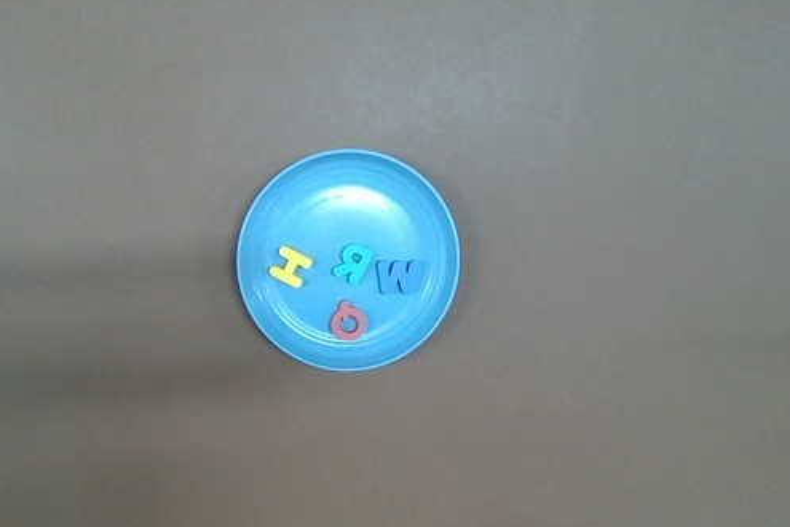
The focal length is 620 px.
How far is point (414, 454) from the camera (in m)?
0.619
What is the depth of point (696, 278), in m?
0.582
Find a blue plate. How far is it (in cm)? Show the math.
Pixel: (350, 256)
Edge pixels: (237, 259), (458, 259)
Apparent span = 458 - 237 = 221 px
Physical span ≈ 19.8 cm
Distance from the camera = focal length · physical span / apparent span = 620 · 19.8 / 221 = 55.5 cm
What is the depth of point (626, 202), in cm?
56.2
